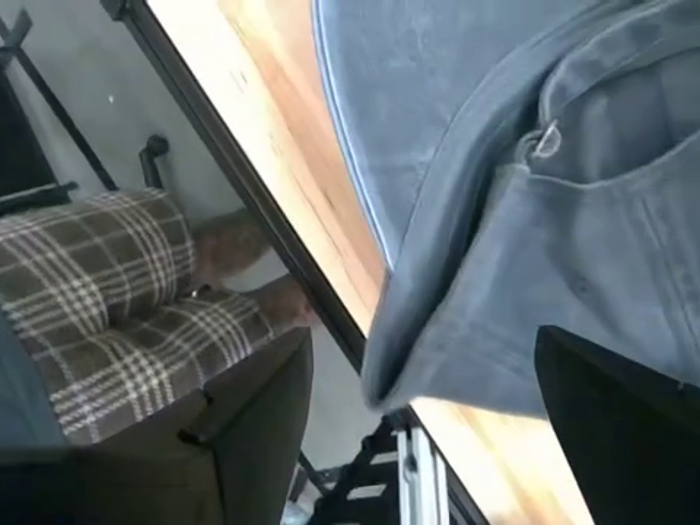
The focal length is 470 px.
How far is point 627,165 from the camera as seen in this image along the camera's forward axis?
15.8 cm

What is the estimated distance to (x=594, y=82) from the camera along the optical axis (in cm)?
15.3

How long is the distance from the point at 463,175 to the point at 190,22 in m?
0.171

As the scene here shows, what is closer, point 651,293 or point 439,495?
point 651,293

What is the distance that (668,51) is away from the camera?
0.469ft

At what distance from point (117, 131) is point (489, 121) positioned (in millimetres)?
1413

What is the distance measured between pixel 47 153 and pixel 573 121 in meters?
1.779

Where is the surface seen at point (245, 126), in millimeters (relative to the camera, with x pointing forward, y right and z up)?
(255, -54, 72)

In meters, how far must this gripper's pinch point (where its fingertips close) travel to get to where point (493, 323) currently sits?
0.085

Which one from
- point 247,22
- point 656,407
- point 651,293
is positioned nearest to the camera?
point 656,407

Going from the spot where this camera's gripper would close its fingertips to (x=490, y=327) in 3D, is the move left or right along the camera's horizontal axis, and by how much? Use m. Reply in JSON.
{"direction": "right", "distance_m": 0.036}

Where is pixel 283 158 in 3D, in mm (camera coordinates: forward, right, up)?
(249, -34, 54)

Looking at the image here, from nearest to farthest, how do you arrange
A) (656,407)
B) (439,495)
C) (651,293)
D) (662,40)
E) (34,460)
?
(34,460)
(656,407)
(662,40)
(651,293)
(439,495)

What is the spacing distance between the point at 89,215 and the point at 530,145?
0.582 m

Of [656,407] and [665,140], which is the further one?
[665,140]

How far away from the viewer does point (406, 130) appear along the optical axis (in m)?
0.182

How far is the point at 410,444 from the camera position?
29.0 centimetres

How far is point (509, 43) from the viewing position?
165 mm

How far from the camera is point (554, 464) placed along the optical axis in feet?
0.806

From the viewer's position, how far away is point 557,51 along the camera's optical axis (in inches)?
6.04

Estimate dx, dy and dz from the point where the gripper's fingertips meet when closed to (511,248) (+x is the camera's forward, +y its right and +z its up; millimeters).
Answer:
(67, 42, 24)

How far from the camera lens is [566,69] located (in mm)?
152

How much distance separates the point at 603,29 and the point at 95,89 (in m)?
1.482

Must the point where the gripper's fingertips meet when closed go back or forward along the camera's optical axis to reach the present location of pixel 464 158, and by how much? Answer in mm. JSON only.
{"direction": "forward", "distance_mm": 59}

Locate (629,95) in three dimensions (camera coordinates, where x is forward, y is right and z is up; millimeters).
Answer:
(152, 94, 56)

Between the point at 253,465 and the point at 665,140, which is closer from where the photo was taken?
the point at 253,465
